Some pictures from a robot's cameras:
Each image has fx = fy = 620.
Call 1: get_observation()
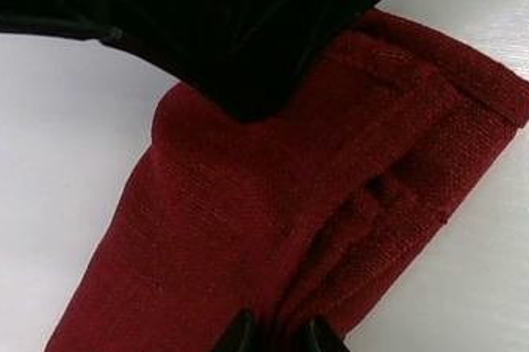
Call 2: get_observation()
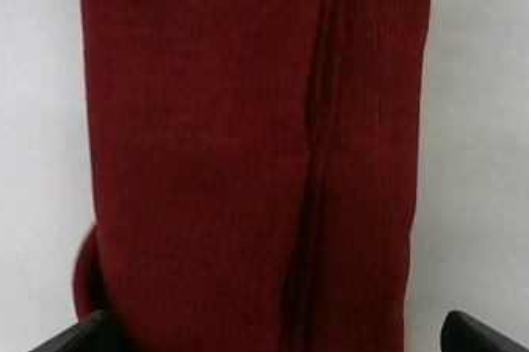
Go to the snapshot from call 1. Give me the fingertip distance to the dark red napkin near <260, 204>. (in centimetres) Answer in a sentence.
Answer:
The separation between the fingertips and the dark red napkin near <260, 204> measures 3.2 cm.
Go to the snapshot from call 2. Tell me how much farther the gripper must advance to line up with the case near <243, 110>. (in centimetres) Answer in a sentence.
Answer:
Measured along the approach axis, the fingertips are short of the case near <243, 110> by 4.6 cm.
